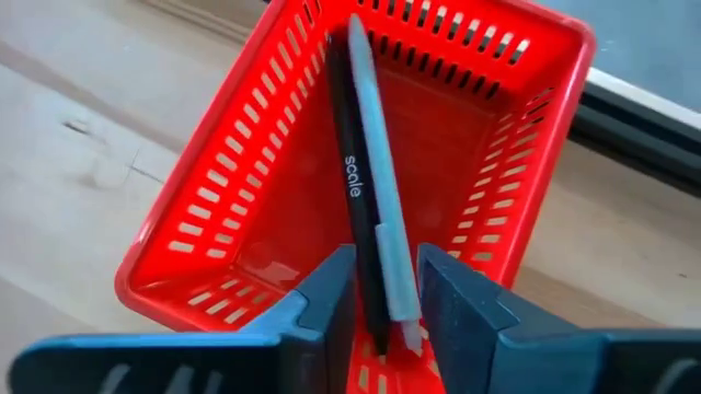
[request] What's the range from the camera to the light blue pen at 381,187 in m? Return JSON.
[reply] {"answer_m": 0.144}
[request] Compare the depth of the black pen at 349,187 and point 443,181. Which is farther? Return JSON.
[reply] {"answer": "point 443,181"}
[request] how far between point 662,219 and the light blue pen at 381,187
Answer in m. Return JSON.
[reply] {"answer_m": 0.146}
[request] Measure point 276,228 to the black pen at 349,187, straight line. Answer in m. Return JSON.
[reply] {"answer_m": 0.044}
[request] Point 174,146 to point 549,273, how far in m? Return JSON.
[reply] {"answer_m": 0.195}
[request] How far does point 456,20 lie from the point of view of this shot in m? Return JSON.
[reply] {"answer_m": 0.148}
